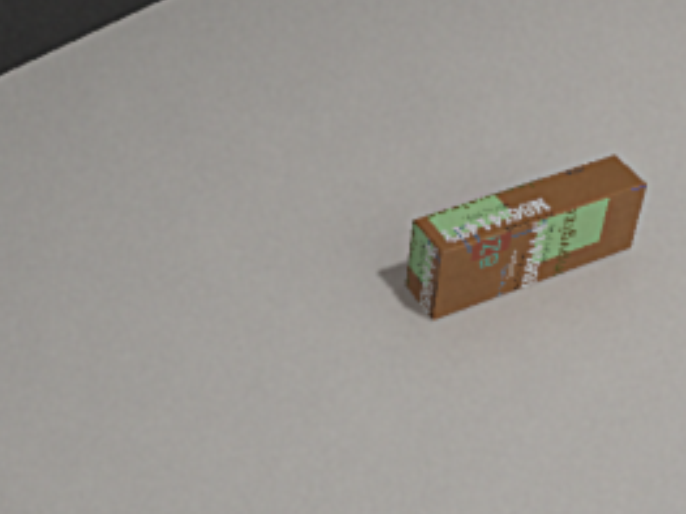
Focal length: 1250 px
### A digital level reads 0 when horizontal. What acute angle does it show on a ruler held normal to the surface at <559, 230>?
0°

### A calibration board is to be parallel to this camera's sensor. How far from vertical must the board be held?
43°

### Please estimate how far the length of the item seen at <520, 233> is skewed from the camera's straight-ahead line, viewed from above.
60°

